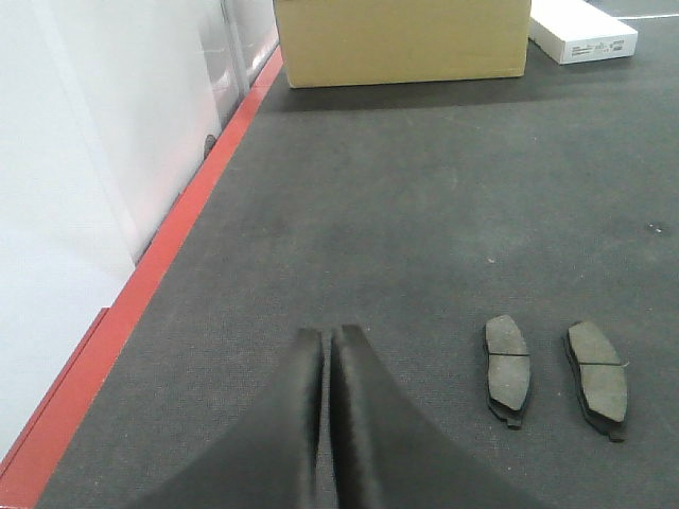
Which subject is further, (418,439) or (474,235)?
(474,235)

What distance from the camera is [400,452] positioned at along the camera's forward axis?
7.3 centimetres

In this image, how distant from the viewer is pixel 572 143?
29.15 inches

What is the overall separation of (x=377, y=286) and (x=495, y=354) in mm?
143

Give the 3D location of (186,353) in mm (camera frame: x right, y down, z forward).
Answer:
(-132, 115, 496)

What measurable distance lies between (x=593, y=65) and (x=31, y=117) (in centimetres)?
91.7

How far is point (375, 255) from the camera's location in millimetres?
584

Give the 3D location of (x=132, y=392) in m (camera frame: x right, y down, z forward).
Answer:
(-0.171, 0.142, 0.465)

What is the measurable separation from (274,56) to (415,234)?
31.66 inches

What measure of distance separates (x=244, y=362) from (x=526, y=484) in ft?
0.812

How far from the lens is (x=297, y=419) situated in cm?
8.3

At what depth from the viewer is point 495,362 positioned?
0.432 m

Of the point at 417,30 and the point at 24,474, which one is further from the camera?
the point at 417,30

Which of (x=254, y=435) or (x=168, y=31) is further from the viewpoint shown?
(x=168, y=31)

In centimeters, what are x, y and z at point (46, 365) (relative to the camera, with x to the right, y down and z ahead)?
(-25.9, 12.4, 48.9)

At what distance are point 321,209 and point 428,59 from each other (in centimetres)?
44.9

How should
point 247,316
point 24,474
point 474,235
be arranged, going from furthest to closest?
point 474,235, point 247,316, point 24,474

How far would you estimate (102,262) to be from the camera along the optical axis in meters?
0.581

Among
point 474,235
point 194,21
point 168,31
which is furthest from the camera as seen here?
point 194,21

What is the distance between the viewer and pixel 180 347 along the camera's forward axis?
19.82 inches

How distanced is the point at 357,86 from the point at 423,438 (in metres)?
0.992

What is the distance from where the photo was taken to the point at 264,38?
1.286m

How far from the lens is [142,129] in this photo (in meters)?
0.690
